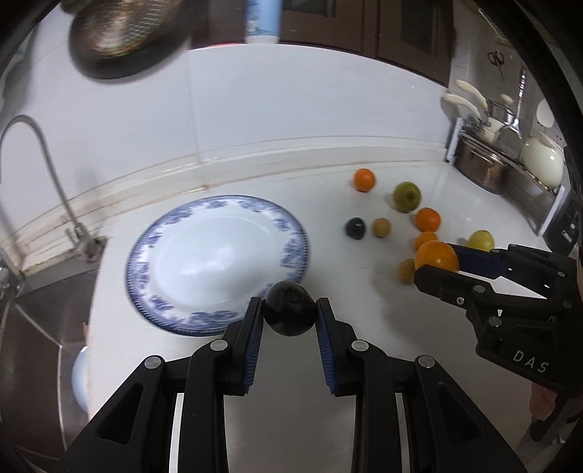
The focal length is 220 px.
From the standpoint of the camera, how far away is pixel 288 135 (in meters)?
0.377

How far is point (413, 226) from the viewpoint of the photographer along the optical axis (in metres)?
0.303

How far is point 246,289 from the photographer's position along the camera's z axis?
0.701ft

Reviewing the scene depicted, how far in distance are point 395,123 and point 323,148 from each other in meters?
0.216

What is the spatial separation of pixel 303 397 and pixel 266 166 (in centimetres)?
36.4

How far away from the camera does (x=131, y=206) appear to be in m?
0.325

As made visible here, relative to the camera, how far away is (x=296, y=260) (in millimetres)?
234

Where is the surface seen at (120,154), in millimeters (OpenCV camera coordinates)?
(-280, -154, 269)

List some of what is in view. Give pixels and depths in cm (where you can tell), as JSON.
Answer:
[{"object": "sink", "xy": [44, 328]}, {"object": "dark round fruit", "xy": [290, 308], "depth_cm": 10.5}, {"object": "blue-patterned white plate", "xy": [218, 261], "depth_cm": 24.1}, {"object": "white kettle", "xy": [540, 159]}]

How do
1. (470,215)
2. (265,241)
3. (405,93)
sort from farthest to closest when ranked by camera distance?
(405,93) > (470,215) > (265,241)

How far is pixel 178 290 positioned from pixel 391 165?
1.675ft

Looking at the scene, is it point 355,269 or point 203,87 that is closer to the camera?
point 355,269

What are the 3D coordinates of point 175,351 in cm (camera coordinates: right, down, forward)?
(-10.1, 9.4, 16.6)

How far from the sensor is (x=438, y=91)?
39.5 cm

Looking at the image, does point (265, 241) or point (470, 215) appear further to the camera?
point (470, 215)

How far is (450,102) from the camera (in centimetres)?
39.9

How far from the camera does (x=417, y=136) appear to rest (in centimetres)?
48.2

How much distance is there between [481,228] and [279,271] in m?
0.394
